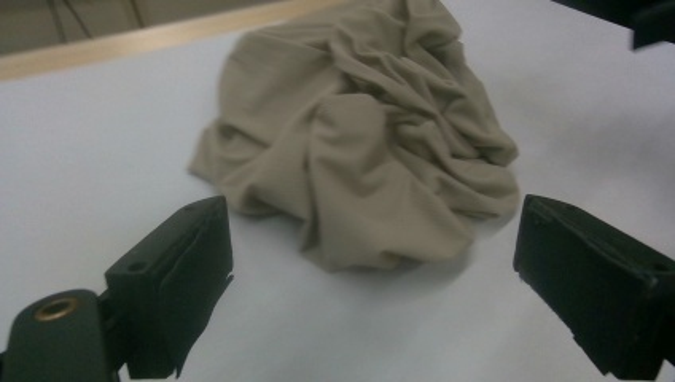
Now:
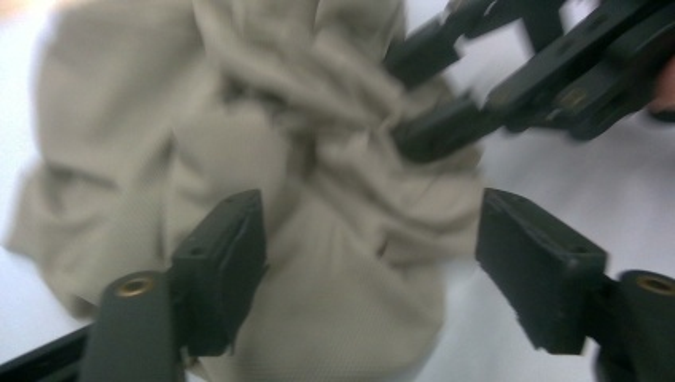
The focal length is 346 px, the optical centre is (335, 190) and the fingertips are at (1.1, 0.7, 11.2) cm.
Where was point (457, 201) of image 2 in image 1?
[491, 174]
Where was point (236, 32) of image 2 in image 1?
[354, 51]
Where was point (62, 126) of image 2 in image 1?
[233, 102]
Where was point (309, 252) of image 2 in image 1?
[390, 186]
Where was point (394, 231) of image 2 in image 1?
[446, 181]
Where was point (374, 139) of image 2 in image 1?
[438, 124]
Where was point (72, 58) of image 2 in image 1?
[245, 62]
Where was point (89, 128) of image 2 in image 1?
[250, 105]
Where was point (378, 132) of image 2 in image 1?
[440, 120]
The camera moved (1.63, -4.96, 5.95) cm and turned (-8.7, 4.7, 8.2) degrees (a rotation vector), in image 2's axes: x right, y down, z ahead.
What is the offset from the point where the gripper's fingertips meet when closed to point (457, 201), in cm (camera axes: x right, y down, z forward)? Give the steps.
Same point in image 1: (491, 174)
Lens distortion: small
Corrected for the turn = (491, 174) rotated by (8.7, -4.7, -8.2) degrees = (454, 102)
Parallax in y = 102 - 201 = -99 px
Pixels from centre = 102 - 190 = -88 px
Depth = (focal length * move down - pixels from centre * move ahead) / parallax = (346 * (-4.96) - (-88) * 5.95) / (-99) = (-1716.16 - (-523.6)) / (-99) = -1192.56 / (-99) = 12.0 cm
Right of the camera = (x - centre x) * depth / focal length = (457 - 335) * 12.0 / 346 = 4.2 cm
Down from the camera = (y - centre y) * depth / focal length = (201 - 190) * 12.0 / 346 = 0.4 cm
Offset = (right, down, depth) - fingertips = (4.2, 0.4, 12.0) - (1.1, 0.7, 11.2) = (3.1, -0.3, 0.8) cm
Between the fingers? maybe
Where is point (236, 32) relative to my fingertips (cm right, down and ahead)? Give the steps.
Same point in image 1: (354, 51)
Lens distortion: small
Corrected for the turn = (354, 51) rotated by (8.7, -4.7, -8.2) degrees = (300, -14)
Parallax in x = 300 - 236 = 64 px
Pixels from centre = 300 - 335 = -35 px
Depth = (focal length * move right - pixels from centre * move ahead) / parallax = (346 * 1.63 - (-35) * 5.95) / 64 = (563.98 - (-208.25)) / 64 = 772.23 / 64 = 12.1 cm
Right of the camera = (x - centre x) * depth / focal length = (236 - 335) * 12.1 / 346 = -3.5 cm
Down from the camera = (y - centre y) * depth / focal length = (32 - 190) * 12.1 / 346 = -5.5 cm
Offset = (right, down, depth) - fingertips = (-3.5, -5.5, 12.1) - (1.1, 0.7, 11.2) = (-4.6, -6.2, 0.9) cm
Between the fingers? no
